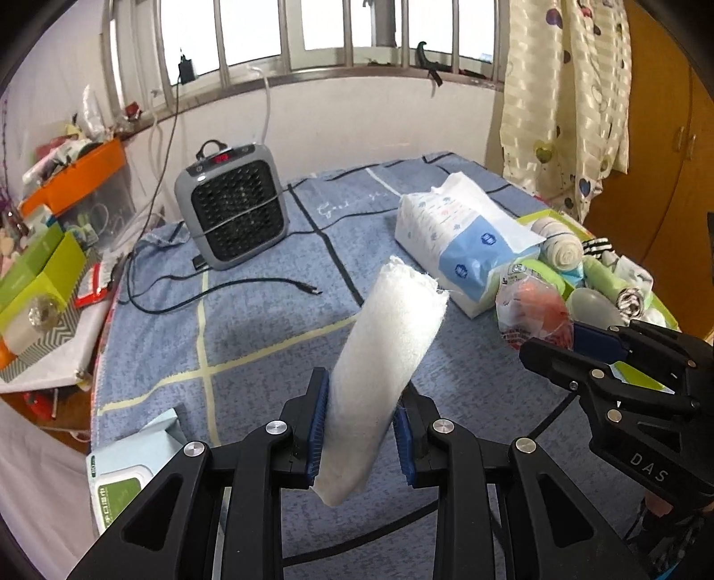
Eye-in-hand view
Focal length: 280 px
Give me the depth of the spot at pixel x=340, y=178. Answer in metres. 0.461
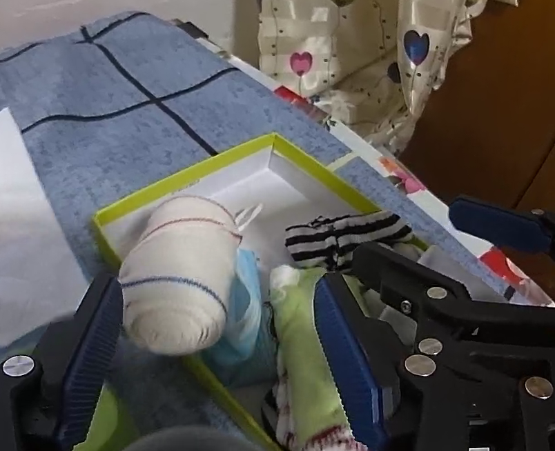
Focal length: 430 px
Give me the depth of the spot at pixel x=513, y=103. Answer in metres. 0.802
